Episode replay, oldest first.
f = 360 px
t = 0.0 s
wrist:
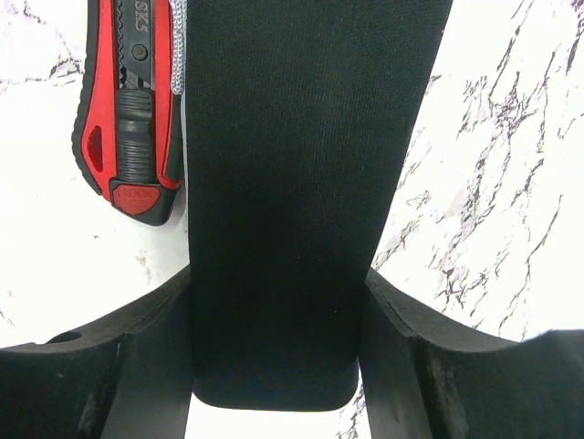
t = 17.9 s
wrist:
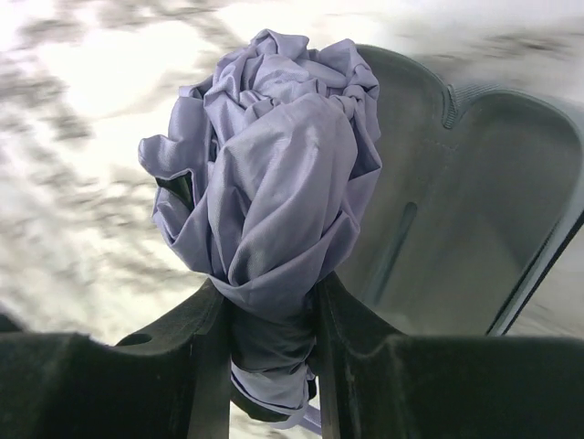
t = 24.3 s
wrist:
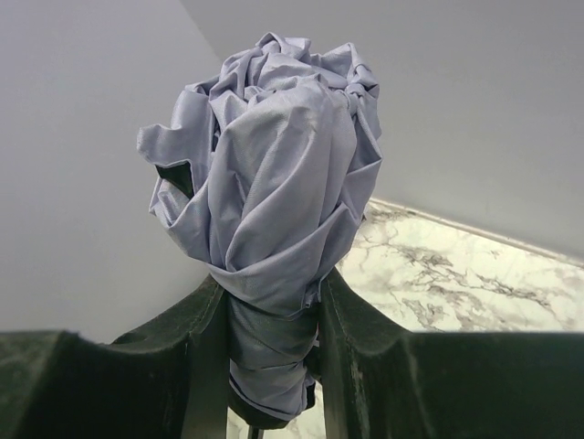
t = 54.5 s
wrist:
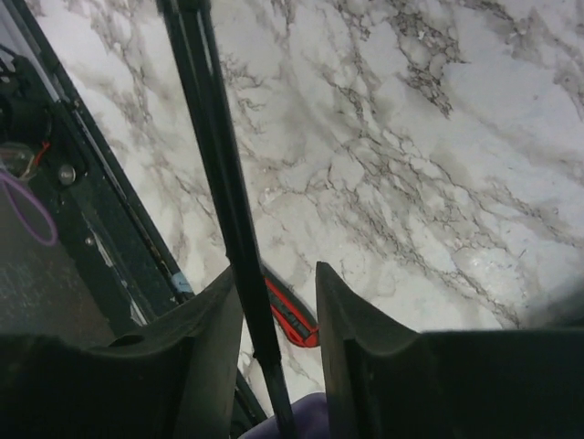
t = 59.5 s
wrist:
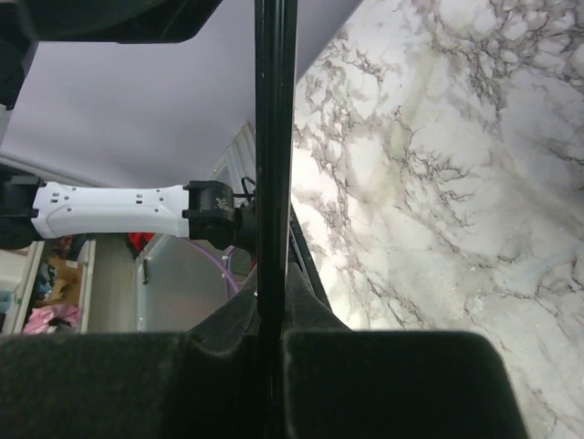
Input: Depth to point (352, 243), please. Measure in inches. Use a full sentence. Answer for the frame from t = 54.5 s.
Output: Measured from the camera, point (352, 243) is 16.4 in away.
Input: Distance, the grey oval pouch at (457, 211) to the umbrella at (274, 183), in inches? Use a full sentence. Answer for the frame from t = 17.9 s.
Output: The distance of the grey oval pouch at (457, 211) from the umbrella at (274, 183) is about 5.2 in.
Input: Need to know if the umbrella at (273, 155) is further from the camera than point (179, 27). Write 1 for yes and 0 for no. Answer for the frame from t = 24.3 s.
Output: 0
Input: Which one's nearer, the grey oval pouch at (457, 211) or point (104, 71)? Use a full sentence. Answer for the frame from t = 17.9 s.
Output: The grey oval pouch at (457, 211) and point (104, 71) differ in depth, and the closer of them is the grey oval pouch at (457, 211).
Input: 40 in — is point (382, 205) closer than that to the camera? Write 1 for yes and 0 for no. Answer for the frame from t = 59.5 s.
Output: 1
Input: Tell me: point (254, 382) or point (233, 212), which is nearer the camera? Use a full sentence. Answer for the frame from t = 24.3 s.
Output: Comparing point (254, 382) with point (233, 212), the nearer to the camera is point (233, 212).
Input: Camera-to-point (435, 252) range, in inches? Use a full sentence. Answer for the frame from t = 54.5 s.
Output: Point (435, 252) appears at a camera distance of 15.5 in.
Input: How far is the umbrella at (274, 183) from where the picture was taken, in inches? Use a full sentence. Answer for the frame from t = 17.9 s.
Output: The image puts the umbrella at (274, 183) at a depth of 3.8 in.
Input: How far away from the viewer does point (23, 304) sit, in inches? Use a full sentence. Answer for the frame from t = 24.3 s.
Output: Point (23, 304) appears at a camera distance of 25.3 in.
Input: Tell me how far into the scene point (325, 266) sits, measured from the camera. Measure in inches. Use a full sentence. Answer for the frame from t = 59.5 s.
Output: Point (325, 266) sits 19.4 in from the camera.
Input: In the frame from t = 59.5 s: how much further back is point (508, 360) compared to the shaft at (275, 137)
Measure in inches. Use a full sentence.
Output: The depth offset of point (508, 360) relative to the shaft at (275, 137) is 9.3 in.
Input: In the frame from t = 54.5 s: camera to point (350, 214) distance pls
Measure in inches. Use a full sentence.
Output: From where the picture was taken, point (350, 214) is about 16.3 in away.
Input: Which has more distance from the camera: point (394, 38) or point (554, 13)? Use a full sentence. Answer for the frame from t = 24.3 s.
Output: Measured from the camera, the farther of point (554, 13) and point (394, 38) is point (394, 38).
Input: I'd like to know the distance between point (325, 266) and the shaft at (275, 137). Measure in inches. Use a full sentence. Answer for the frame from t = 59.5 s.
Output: From point (325, 266) to the shaft at (275, 137) it is 17.1 in.
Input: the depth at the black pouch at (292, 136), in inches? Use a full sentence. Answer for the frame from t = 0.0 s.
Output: The z-distance from the camera to the black pouch at (292, 136) is 3.8 in.
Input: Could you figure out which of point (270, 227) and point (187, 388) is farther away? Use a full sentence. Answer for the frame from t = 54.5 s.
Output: Of point (270, 227) and point (187, 388), the one with the larger depth is point (270, 227).
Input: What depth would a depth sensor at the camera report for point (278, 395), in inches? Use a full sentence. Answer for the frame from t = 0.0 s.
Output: From where the picture was taken, point (278, 395) is about 5.1 in away.
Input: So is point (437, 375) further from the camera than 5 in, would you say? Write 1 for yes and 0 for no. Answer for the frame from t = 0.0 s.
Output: 0
